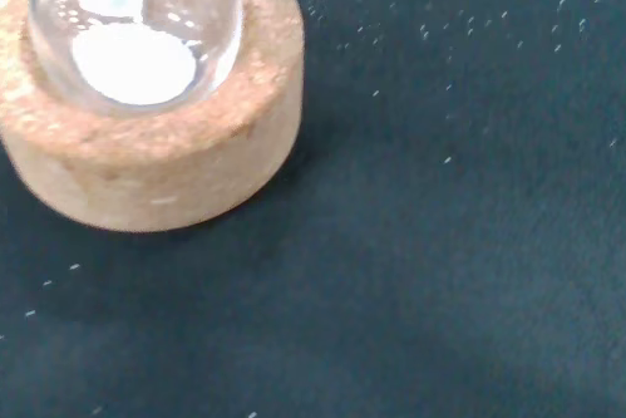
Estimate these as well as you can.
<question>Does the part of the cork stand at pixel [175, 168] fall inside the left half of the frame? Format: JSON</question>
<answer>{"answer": "yes"}</answer>
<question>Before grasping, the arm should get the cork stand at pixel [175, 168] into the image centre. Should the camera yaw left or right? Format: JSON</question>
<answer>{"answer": "left"}</answer>
